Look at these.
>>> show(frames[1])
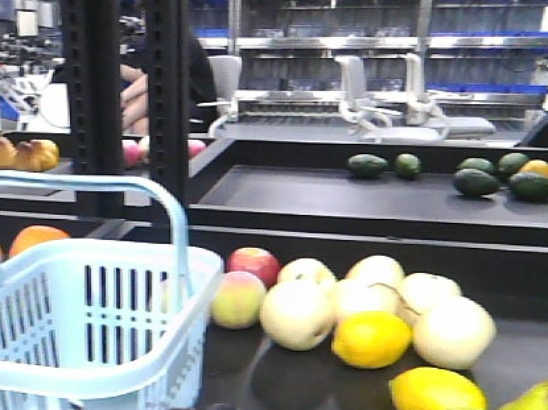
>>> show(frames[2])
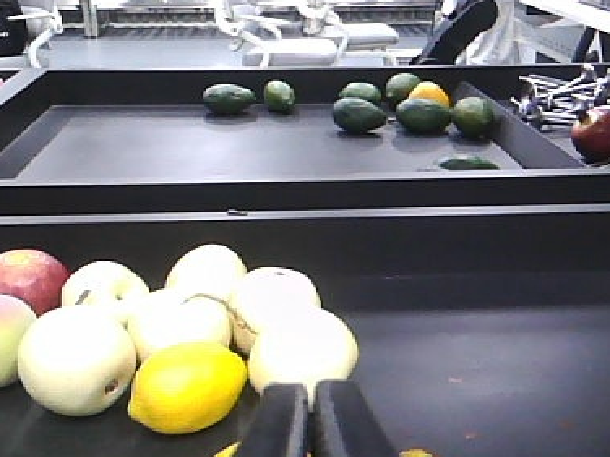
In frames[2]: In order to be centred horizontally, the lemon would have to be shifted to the right.
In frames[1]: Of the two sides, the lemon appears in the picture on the right.
